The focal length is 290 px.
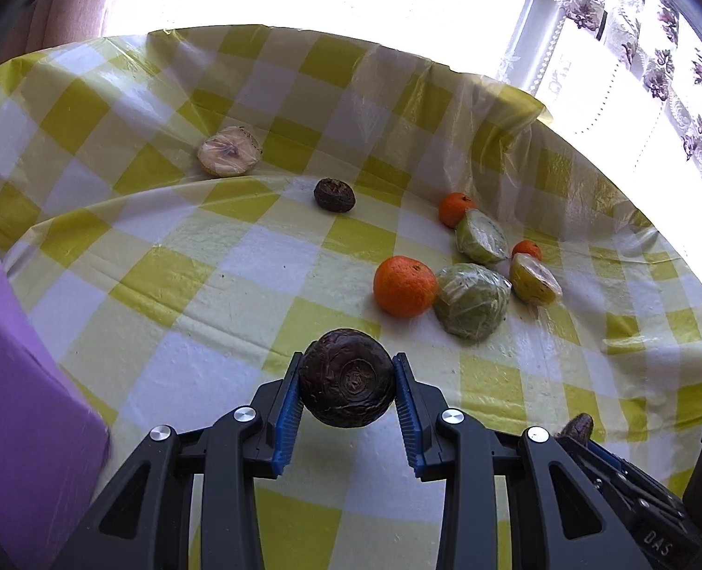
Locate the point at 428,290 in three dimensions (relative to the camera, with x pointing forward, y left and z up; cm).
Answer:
(17.5, -4.9, -0.3)

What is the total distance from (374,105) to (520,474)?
1.074ft

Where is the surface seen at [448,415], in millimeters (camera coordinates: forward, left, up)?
(76, -29, -39)

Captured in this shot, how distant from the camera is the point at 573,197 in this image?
11.55 inches

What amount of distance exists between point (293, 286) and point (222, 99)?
25.2 centimetres

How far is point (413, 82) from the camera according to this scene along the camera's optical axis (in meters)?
0.255

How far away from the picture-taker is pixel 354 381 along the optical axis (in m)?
0.100

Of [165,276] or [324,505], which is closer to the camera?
[324,505]

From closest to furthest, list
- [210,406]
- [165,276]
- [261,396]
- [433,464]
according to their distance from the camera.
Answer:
[433,464] → [261,396] → [210,406] → [165,276]

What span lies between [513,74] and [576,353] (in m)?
0.431

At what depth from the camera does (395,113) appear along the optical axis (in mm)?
274

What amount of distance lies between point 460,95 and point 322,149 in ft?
0.572

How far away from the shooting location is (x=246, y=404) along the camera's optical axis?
4.82 inches

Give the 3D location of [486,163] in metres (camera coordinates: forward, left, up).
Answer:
(0.304, -0.166, 0.151)

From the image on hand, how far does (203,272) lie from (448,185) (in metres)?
0.281

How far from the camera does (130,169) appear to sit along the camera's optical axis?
0.197 m

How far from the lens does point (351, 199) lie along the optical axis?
26.1cm

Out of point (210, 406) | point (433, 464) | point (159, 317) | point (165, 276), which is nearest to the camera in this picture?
point (433, 464)

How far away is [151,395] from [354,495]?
4.21 inches

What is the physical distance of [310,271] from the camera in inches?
7.80

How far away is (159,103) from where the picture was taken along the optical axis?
205 millimetres

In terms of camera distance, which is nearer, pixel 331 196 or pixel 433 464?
pixel 433 464

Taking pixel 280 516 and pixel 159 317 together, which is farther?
pixel 159 317
